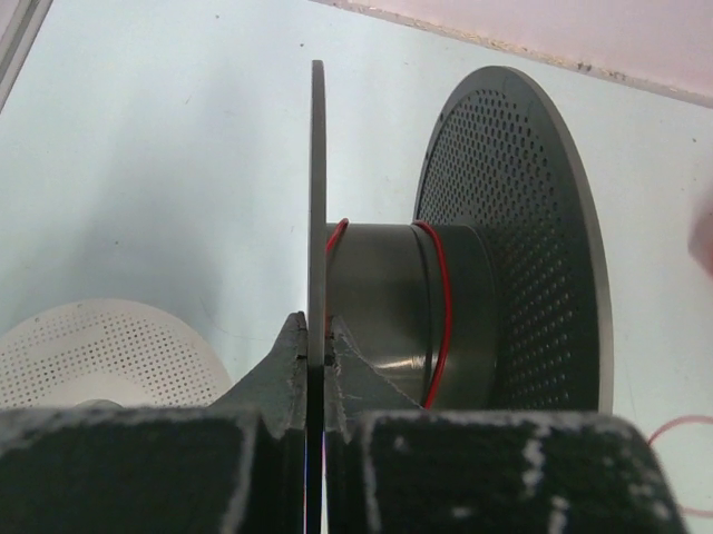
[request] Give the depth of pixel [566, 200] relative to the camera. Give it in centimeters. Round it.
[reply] 13 cm
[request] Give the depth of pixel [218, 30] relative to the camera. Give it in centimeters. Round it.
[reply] 52 cm
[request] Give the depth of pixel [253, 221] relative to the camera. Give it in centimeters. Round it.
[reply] 46 cm
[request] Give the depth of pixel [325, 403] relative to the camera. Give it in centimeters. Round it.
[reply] 8 cm
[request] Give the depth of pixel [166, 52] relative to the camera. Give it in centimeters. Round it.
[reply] 49 cm
